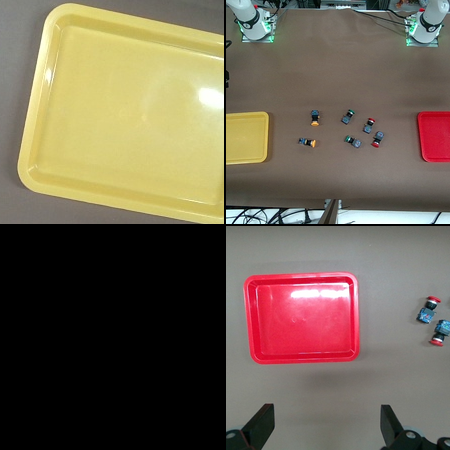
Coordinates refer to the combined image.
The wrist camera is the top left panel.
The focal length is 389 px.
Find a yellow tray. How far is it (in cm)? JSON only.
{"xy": [144, 115], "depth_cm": 56.3}
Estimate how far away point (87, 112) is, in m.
0.561
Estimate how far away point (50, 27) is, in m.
0.522
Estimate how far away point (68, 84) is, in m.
0.557
